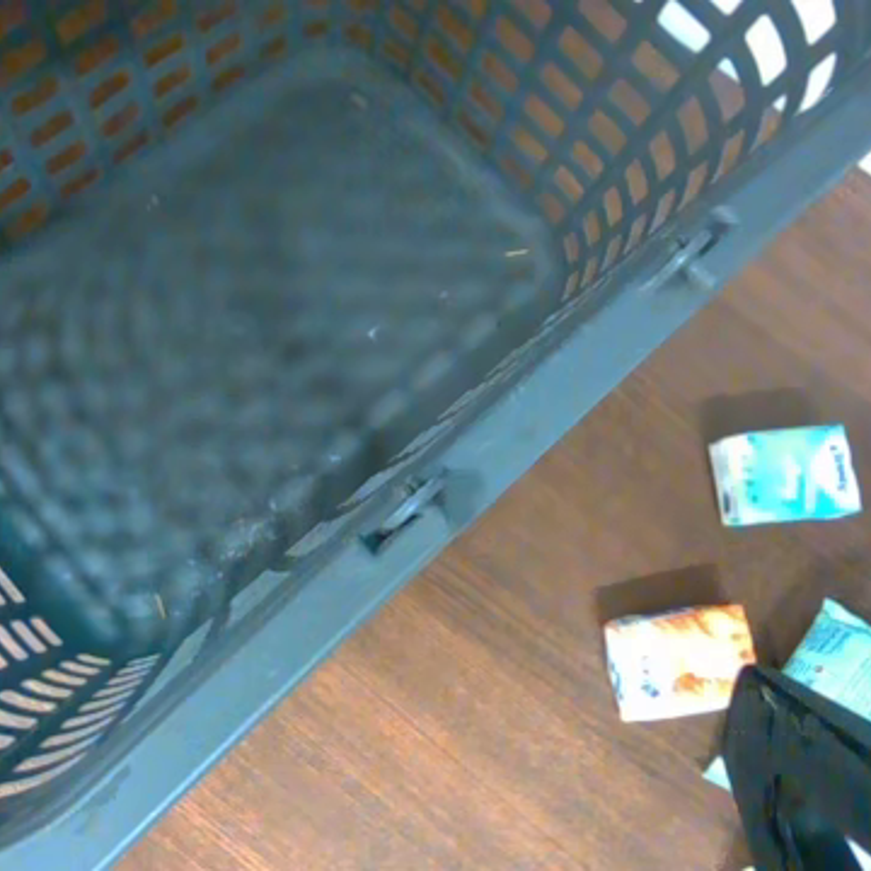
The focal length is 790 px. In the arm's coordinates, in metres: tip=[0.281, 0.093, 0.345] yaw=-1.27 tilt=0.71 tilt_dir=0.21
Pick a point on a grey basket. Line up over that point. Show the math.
Grey basket: at (102, 303)
Spot straight below the gripper: (314, 681)
Error right in the image ~ -0.108 m
Error up in the image ~ 0.180 m
Image right, in the arm's axes = (cos(yaw), sin(yaw)) = (cos(-1.27), sin(-1.27)) = (0.296, -0.955)
Image up, in the arm's axes = (-sin(yaw), cos(yaw)) = (0.955, 0.296)
Move = error right * image right + error up * image up = -0.108 * (0.296, -0.955) + 0.180 * (0.955, 0.296) = (0.140, 0.156) m
Target = tip + move = (0.281, 0.093) + (0.140, 0.156) = (0.421, 0.249) m
Distance to move = sqrt(0.140**2 + 0.156**2) = 0.210 m
Lined up before the move (within 0.02 m)? 0.210 >= 0.02, so no
